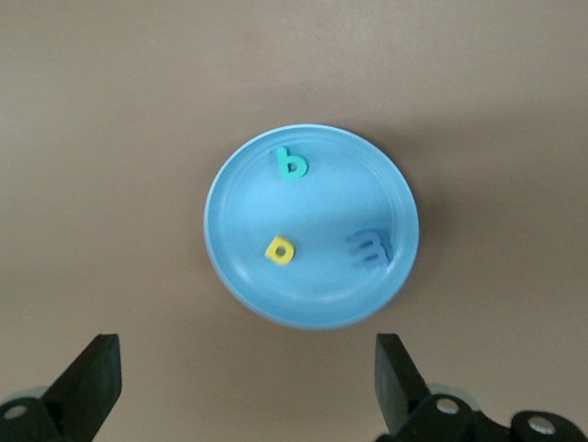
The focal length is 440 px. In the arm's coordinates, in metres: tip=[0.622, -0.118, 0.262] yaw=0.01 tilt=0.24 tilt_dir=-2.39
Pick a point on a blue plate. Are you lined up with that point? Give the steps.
Blue plate: pixel (314, 186)
Going straight down, the gripper lands at: (314, 179)
Gap right in the picture ≈ 0.000 m
Gap up in the picture ≈ -0.007 m
Picture right, in the arm's axes = (cos(yaw), sin(yaw)) = (cos(0.01), sin(0.01)) = (1.000, 0.010)
Picture up, in the arm's axes = (-sin(yaw), cos(yaw)) = (-0.010, 1.000)
Move = gap right × picture right + gap up × picture up = 0.000 × (1.000, 0.010) + (-0.007) × (-0.010, 1.000) = (0.000, -0.007) m
Target = tip + move = (0.622, -0.118) + (0.000, -0.007) = (0.622, -0.125) m
Distance to move = √(0.000² + (-0.007)²) = 0.007 m
Lined up (within 0.02 m)? 0.007 < 0.02, so yes
